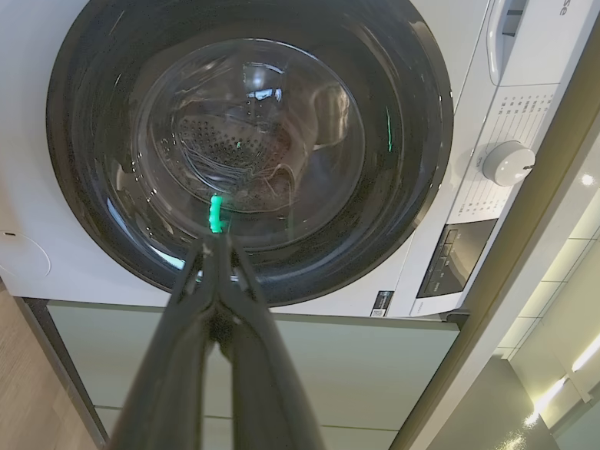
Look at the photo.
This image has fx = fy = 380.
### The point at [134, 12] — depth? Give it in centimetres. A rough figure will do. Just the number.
33

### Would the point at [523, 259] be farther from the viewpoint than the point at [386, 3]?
yes

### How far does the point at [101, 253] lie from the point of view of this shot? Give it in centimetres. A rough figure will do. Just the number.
55

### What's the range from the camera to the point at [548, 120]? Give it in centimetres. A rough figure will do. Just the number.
46

